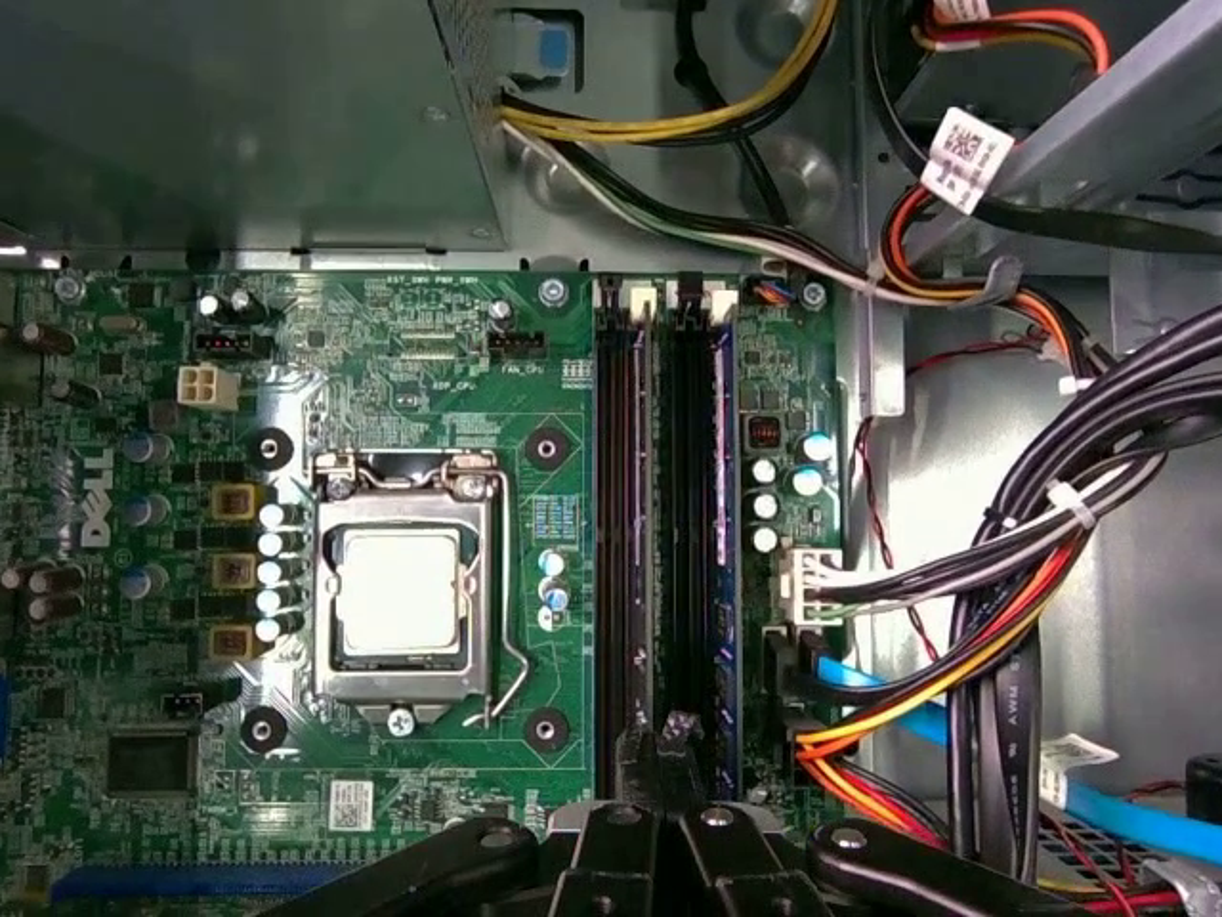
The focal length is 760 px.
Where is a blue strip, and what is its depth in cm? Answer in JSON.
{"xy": [1180, 835], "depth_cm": 16.4}
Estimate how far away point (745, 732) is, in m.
0.201
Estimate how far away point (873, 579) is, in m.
0.170
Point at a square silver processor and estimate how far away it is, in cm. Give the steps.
Position in the image: (405, 612)
Edges: (398, 528), (398, 656)
Size in pixels = 656 - 528 = 128 px
True size ≈ 3.3 cm
Distance from the camera = focal length * true size / size in pixels = 760 * 3.3 / 128 = 19.6 cm
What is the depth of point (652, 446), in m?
0.202
